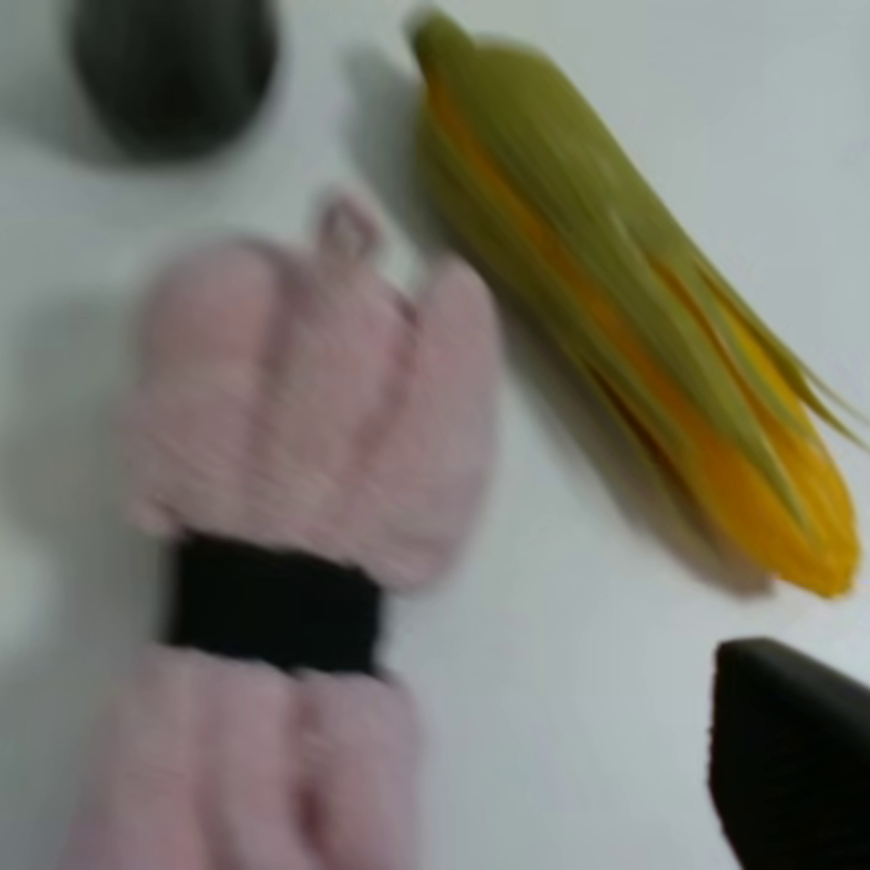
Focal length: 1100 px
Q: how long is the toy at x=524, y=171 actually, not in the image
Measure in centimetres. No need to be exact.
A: Probably 18 cm.
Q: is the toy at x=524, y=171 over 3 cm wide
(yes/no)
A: yes
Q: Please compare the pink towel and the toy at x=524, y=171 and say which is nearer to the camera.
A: I'd say the pink towel.
